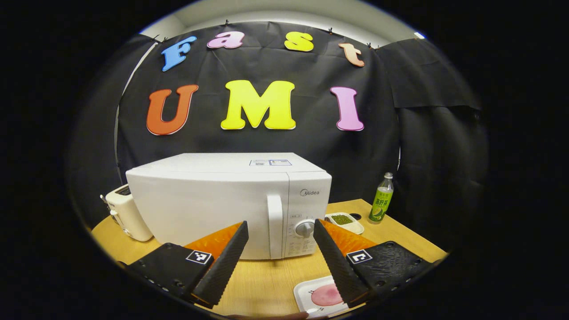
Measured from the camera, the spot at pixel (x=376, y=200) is 14.6 in away.
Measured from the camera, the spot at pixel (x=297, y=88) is 23.8 in away.
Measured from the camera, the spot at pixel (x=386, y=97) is 25.3 in away.
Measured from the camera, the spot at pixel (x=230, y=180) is 7.4 in away.
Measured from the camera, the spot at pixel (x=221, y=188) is 7.3 in away.
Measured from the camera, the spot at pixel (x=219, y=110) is 21.8 in away.
